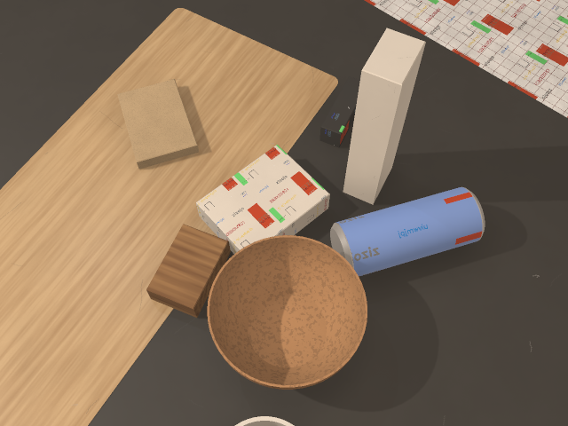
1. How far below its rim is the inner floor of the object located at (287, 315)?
~5.5 centimeters
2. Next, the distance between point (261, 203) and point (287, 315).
~10.8 centimeters
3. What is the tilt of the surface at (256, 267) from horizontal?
~62°
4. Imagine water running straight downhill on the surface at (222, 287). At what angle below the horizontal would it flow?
~74°
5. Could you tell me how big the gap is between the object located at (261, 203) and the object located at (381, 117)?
~2.4 centimeters
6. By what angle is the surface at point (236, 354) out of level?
~58°
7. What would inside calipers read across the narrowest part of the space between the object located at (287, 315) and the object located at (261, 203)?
~1.3 centimeters
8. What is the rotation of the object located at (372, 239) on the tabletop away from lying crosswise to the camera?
~17°
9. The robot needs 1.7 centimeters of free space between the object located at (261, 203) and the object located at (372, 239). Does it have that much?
yes
